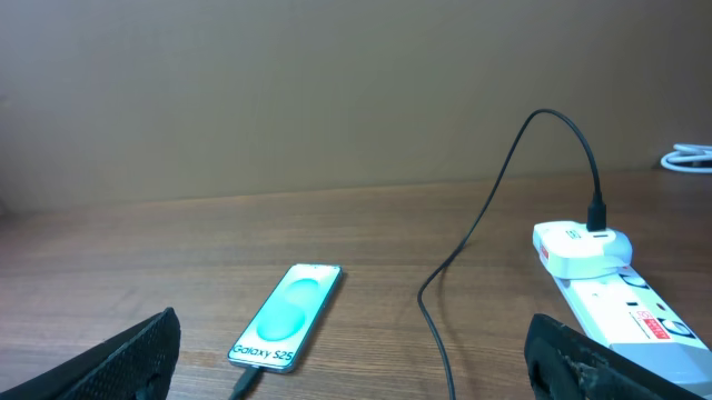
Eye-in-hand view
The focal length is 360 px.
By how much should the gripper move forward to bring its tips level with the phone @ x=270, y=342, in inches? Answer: 7.0 inches
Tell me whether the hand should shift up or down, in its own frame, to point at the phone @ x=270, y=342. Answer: Down
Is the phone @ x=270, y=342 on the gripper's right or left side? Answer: Left
